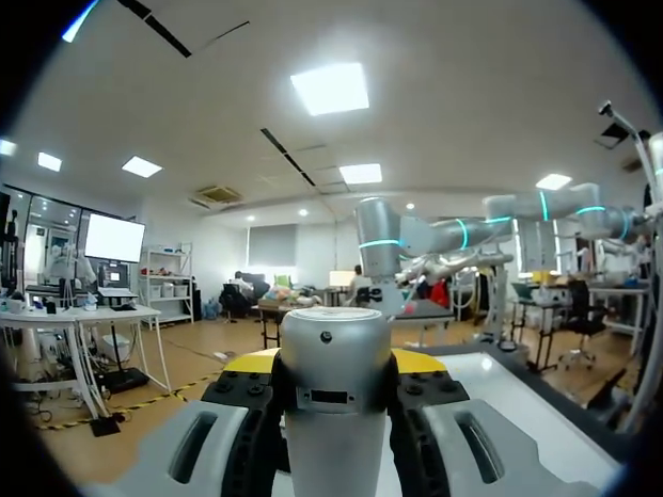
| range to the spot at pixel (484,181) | 3231 mm |
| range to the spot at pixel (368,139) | 2496 mm |
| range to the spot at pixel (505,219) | 596 mm |
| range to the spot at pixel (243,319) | 4941 mm |
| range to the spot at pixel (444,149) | 2538 mm |
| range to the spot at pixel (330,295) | 4924 mm |
